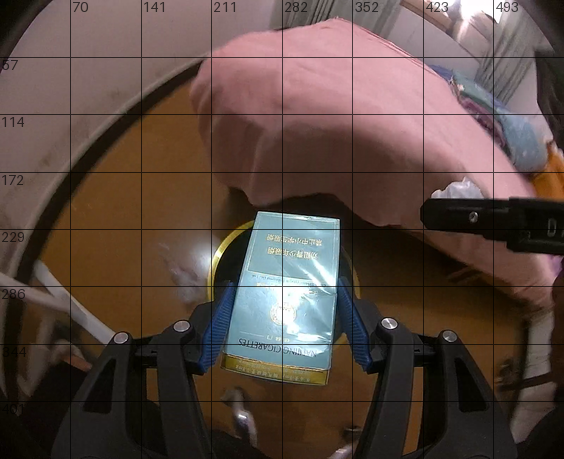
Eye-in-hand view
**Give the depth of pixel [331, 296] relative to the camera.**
Approximately 10.6 cm

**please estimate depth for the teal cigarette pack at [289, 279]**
Approximately 11.2 cm

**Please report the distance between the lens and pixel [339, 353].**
Approximately 52.3 cm

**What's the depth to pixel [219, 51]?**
Approximately 31.4 cm

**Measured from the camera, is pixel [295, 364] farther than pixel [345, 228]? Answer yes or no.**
No

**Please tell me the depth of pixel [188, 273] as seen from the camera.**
Approximately 52.1 cm

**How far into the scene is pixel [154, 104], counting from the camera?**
Approximately 78.5 cm

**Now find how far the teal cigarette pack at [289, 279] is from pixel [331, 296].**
Approximately 2.4 cm

